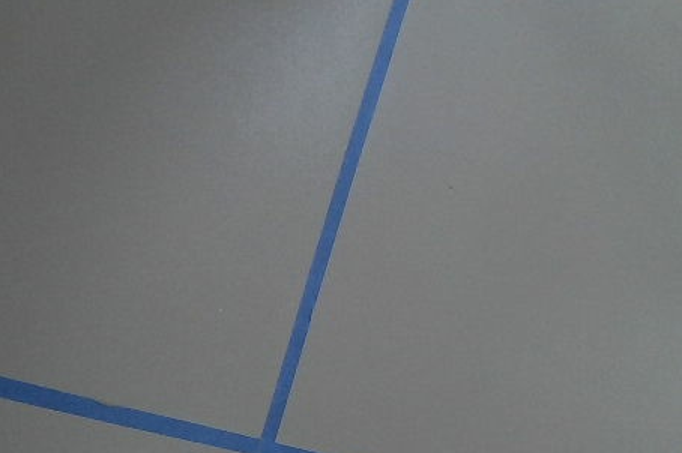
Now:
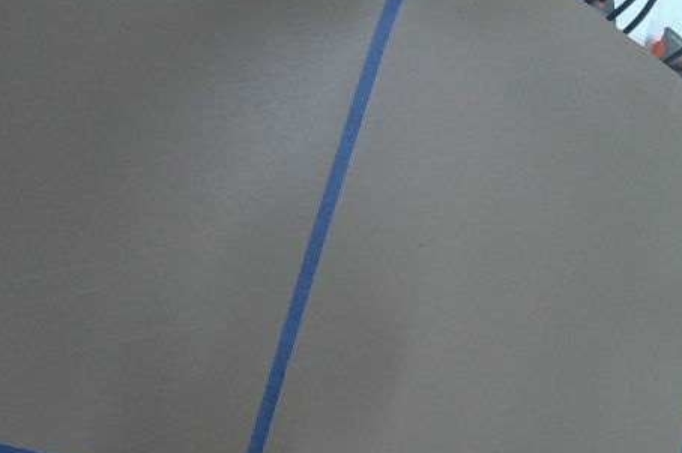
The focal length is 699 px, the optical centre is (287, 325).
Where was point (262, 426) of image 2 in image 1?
[287, 371]
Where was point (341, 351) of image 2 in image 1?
[368, 296]
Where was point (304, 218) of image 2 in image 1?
[331, 156]
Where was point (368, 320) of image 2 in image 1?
[396, 264]
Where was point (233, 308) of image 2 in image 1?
[259, 248]
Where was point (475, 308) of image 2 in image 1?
[505, 254]
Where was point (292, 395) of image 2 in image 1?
[318, 339]
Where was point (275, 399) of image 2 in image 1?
[301, 343]
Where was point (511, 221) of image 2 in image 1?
[543, 164]
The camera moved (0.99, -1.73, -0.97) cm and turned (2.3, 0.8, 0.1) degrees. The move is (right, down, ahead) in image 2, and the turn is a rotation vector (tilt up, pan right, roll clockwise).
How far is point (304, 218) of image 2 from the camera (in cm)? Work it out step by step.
In image 1: (331, 156)
Lens distortion: small
Without the rotation = (331, 156) rotated by (-2.3, -0.8, -0.1) degrees = (321, 185)
Parallax in y = 185 − 218 = -33 px
Pixels from centre = 185 − 325 = -140 px
Depth = (focal length × move down − pixels from centre × move ahead) ÷ parallax = (699 × (-1.73) − (-140) × (-0.97)) ÷ (-33) = (-1209.27 − 135.8) ÷ (-33) = -1345.07 ÷ (-33) = 40.8 cm
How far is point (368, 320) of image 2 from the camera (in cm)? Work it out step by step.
In image 1: (396, 264)
Lens distortion: small
Without the rotation = (396, 264) rotated by (-2.3, -0.8, -0.1) degrees = (386, 292)
Parallax in y = 292 − 320 = -28 px
Pixels from centre = 292 − 325 = -33 px
Depth = (focal length × move down − pixels from centre × move ahead) ÷ parallax = (699 × (-1.73) − (-33) × (-0.97)) ÷ (-28) = (-1209.27 − 32.01) ÷ (-28) = -1241.28 ÷ (-28) = 44.3 cm
